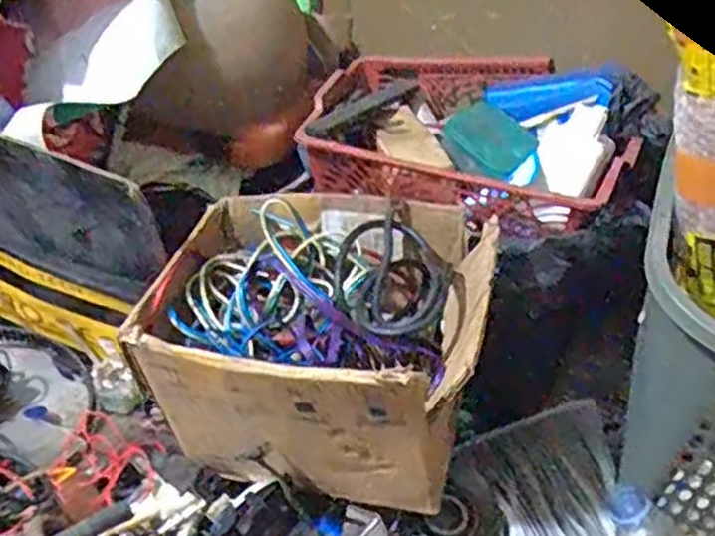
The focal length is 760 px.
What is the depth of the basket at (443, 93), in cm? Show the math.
Opposite edges: (314, 95), (634, 167)
True size ≈ 37.1 cm
Size in pixels = √((634 - 314)² + (167 - 95)²) = 328 px
Distance from the camera = focal length · true size / size in pixels = 760 · 37.1 / 328 = 86.0 cm
